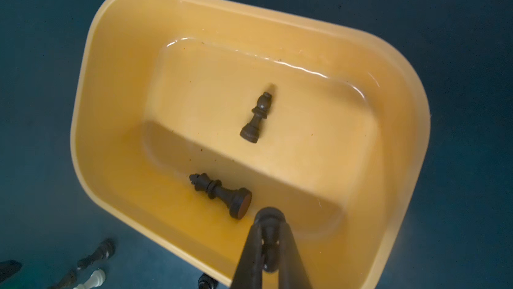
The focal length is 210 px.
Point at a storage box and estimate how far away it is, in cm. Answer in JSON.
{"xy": [116, 99], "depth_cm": 19.5}
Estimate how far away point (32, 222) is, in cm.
29.9
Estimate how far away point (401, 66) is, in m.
0.104
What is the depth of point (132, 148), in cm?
21.5
